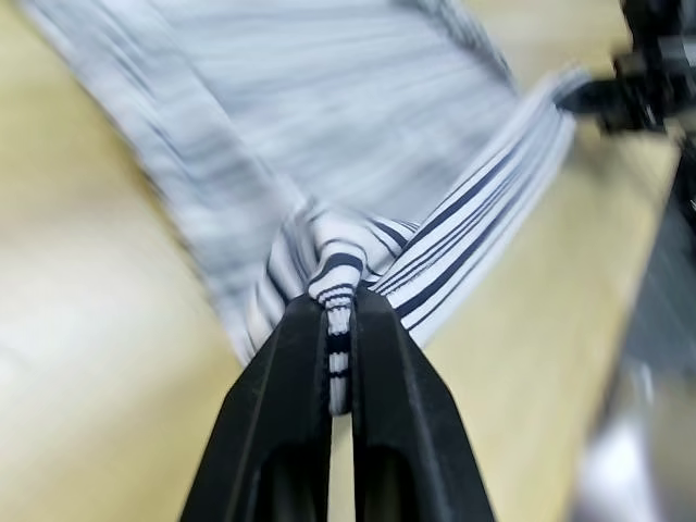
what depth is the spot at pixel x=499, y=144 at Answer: 231 mm
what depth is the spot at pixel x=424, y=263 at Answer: 147 mm
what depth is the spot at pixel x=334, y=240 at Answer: 118 mm
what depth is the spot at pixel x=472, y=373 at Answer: 163 mm
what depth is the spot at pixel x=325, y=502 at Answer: 60 mm
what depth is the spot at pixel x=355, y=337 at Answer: 71 mm
